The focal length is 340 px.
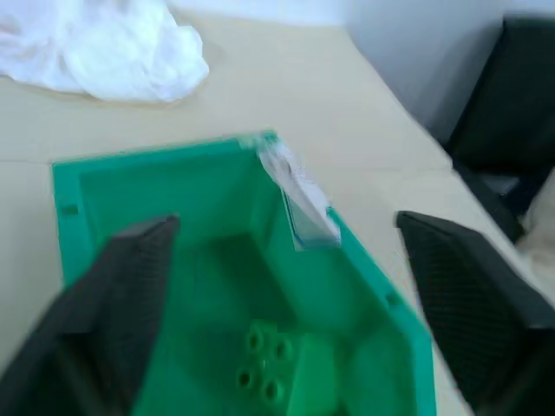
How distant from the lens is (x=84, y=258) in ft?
0.45

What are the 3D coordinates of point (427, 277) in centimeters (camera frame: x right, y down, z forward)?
(3.9, 1.8, 8.5)

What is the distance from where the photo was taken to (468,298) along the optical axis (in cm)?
6.7

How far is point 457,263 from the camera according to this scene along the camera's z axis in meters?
0.07

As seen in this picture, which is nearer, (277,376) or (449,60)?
(277,376)

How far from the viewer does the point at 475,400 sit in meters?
0.07

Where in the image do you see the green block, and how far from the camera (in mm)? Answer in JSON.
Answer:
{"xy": [264, 360], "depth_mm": 175}

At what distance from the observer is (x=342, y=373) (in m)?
0.19

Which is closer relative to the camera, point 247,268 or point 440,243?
point 440,243

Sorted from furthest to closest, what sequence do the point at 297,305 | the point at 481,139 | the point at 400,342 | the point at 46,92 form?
the point at 481,139 > the point at 46,92 > the point at 297,305 > the point at 400,342

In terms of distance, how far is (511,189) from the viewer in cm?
81.6

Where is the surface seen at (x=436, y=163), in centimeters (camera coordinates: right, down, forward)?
(19.5, -5.1, 40.5)

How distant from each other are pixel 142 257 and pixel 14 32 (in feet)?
1.29

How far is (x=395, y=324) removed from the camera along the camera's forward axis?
0.493 ft

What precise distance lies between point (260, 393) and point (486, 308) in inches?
5.46

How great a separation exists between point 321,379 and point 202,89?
0.33 metres

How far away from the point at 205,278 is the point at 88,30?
0.30 m

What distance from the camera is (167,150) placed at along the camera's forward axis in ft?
0.61
